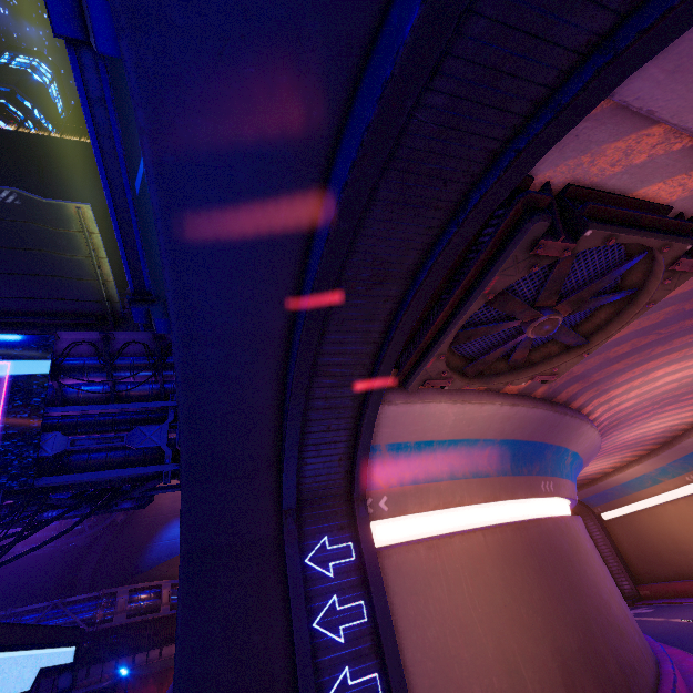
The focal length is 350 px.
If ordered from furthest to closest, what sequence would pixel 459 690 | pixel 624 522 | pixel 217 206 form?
pixel 624 522, pixel 459 690, pixel 217 206

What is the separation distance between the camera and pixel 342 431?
33.1 feet

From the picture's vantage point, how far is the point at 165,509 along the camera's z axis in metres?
37.3

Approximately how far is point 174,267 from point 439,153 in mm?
4813

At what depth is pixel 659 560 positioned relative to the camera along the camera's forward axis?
35.8 metres

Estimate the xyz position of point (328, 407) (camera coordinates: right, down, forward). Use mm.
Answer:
(-478, 1648, 9534)

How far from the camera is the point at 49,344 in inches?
423

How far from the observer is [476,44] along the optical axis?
3.59 metres

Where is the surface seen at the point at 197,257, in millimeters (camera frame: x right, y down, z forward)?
(-2664, -1584, 6389)

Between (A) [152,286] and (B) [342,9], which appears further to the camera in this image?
(A) [152,286]

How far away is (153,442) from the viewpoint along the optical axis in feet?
36.2

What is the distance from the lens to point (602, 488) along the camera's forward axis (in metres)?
38.9

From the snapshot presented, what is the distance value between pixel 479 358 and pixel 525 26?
734 cm

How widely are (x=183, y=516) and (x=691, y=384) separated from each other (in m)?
24.9

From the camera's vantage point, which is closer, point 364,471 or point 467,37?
point 467,37

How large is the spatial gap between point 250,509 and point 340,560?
289 cm

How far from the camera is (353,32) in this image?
3.78m

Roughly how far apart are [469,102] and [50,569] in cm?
5975

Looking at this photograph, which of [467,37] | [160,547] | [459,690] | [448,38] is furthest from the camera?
[160,547]

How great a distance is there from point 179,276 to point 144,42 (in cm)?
359

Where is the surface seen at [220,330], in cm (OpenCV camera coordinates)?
(-278, -33, 782)

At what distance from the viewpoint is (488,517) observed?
13687 mm

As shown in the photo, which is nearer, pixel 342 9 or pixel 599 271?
pixel 342 9
